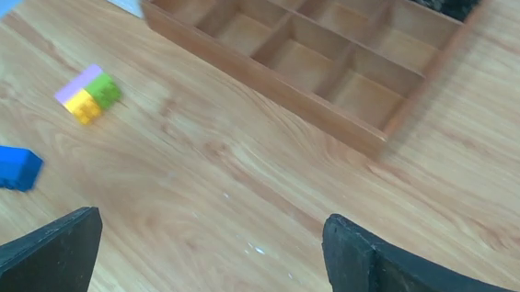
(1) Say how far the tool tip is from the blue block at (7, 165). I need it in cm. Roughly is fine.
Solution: 38 centimeters, roughly.
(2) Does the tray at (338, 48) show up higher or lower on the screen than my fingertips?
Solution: The tray at (338, 48) is higher in the image.
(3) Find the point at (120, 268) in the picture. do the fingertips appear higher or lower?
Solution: In the picture, the fingertips appear higher than the point at (120, 268).
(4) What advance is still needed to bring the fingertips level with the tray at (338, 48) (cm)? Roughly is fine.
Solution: I'd say 32 centimeters.
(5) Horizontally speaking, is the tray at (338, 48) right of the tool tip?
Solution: yes
